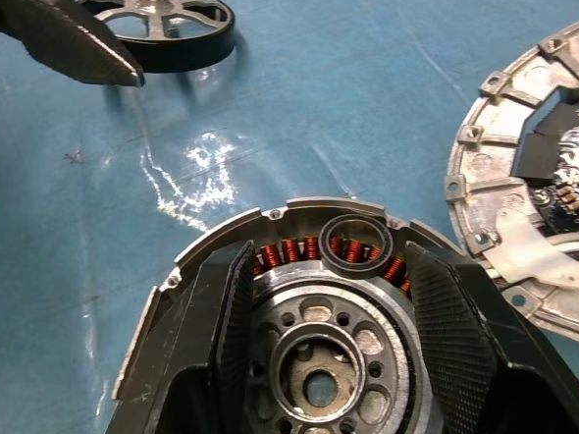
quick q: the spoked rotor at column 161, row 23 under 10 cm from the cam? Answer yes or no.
no
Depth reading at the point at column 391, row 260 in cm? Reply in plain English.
Roughly 11.2 cm from the viewpoint.
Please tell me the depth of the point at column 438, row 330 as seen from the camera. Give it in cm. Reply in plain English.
Around 8.5 cm.
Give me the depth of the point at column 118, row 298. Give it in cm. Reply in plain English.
It's 13.9 cm away.
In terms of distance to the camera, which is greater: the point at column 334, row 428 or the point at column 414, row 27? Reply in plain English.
The point at column 414, row 27 is the farther one.
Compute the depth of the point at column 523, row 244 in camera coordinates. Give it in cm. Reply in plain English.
The camera is 9.1 cm from the point at column 523, row 244.
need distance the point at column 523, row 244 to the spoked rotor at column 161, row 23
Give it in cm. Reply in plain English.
I get 17.4 cm.
